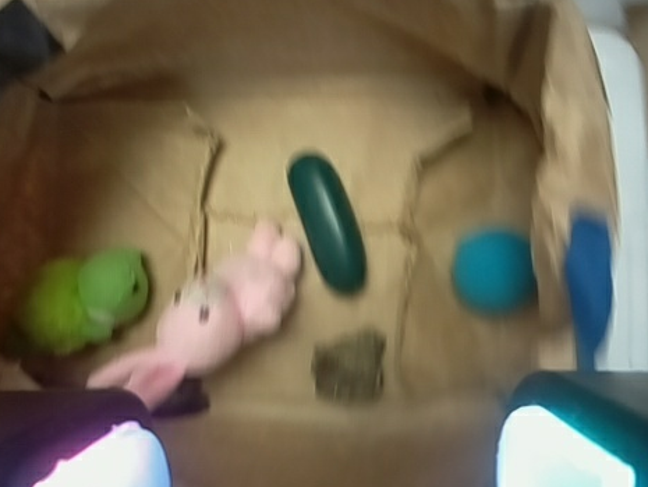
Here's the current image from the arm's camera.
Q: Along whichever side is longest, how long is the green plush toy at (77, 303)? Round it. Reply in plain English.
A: A ruler laid along the green plush toy at (77, 303) would read about 6 centimeters.
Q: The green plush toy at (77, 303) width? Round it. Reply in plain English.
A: The width of the green plush toy at (77, 303) is 4 centimeters.
